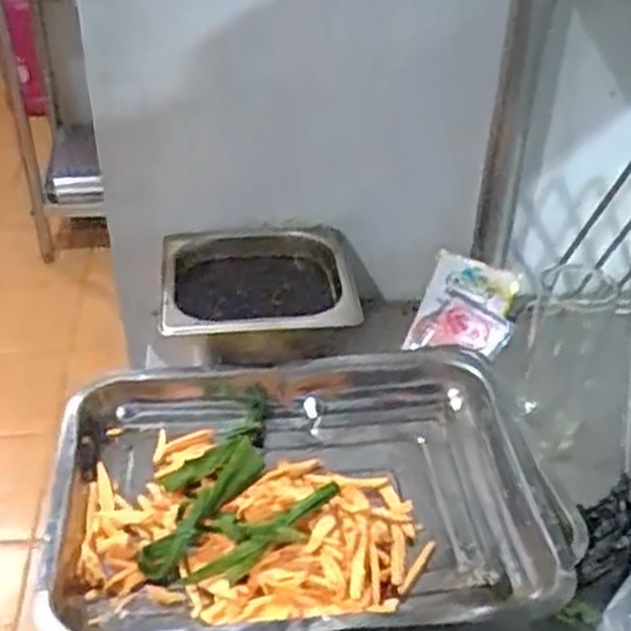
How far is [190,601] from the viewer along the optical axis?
0.573 metres

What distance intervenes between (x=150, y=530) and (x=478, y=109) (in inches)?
19.23

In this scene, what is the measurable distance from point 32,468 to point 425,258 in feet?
4.056

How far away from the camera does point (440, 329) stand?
2.662 ft

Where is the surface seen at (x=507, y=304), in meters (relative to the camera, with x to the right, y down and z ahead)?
(0.184, -0.010, 0.824)

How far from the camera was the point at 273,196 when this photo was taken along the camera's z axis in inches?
34.07

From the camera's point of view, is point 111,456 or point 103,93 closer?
point 111,456

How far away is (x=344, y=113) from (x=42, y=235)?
1625 millimetres

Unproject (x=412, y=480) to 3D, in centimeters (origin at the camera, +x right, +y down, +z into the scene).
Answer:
(7.5, 12.8, 66.7)

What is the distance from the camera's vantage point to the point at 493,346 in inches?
31.27

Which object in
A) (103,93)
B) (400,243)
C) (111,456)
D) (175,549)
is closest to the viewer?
(175,549)

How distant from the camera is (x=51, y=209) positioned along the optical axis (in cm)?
237.8

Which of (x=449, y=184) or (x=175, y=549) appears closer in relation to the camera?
(x=175, y=549)

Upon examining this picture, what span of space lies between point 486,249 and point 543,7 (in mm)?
229

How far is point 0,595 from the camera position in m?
1.645

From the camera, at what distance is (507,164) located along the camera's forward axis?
2.499ft

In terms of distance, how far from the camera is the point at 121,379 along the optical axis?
717mm

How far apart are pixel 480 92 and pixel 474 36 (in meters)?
0.064

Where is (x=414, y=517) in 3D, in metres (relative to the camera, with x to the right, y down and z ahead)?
(0.073, 0.149, 0.630)

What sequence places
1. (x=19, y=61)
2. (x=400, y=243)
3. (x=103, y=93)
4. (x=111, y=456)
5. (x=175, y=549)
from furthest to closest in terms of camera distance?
(x=19, y=61), (x=400, y=243), (x=103, y=93), (x=111, y=456), (x=175, y=549)

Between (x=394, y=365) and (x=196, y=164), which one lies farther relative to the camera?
(x=196, y=164)

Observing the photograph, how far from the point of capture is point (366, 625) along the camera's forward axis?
526 mm

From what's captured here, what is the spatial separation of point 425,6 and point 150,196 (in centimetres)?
31.2
